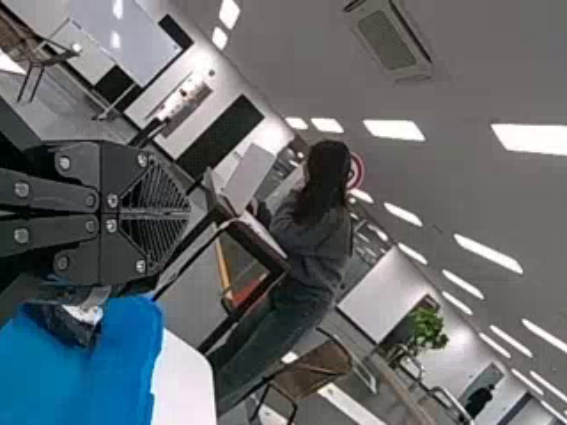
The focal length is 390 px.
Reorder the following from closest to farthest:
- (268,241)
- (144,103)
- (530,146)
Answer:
(268,241)
(530,146)
(144,103)

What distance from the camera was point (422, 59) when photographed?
9.316 ft

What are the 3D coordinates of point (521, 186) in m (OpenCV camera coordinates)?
(2.160, -0.234, 3.333)

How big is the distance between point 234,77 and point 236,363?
7194 mm

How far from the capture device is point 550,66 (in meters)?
2.078

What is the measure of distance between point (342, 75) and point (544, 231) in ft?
9.159

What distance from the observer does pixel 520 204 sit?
141.28 inches

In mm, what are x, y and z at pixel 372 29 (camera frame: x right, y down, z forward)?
(739, -1515, 3110)

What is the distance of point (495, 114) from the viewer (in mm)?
2820

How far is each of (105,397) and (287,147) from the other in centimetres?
803.1

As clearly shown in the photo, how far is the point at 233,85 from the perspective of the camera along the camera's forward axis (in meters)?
7.895

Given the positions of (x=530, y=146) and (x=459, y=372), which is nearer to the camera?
(x=530, y=146)

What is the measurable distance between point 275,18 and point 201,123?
11.149 feet

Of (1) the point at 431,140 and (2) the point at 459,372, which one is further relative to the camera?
(2) the point at 459,372

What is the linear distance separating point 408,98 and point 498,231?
2022 millimetres

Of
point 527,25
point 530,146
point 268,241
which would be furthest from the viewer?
point 530,146

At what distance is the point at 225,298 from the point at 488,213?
10.111ft

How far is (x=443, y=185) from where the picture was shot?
15.433 feet

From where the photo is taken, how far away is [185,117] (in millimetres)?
7748

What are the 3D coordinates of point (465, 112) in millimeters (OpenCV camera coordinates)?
(1530, -845, 3130)

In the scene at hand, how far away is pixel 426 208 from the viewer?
19.550 ft

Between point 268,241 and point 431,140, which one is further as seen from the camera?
point 431,140

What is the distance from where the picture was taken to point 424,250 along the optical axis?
304.40 inches
